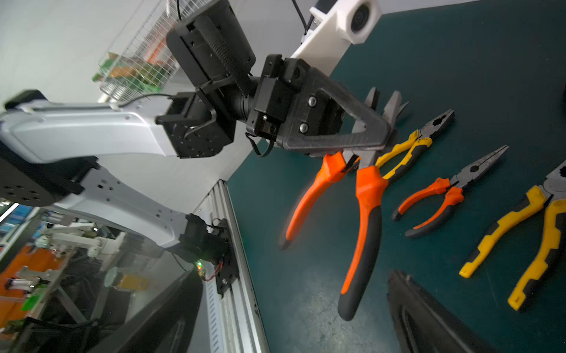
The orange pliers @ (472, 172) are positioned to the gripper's right.
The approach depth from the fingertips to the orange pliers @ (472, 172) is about 0.186 m.
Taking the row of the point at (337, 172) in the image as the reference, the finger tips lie below it.
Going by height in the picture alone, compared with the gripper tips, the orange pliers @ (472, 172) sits higher.
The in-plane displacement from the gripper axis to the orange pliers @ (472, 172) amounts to 0.248 m to the right and 0.034 m down.
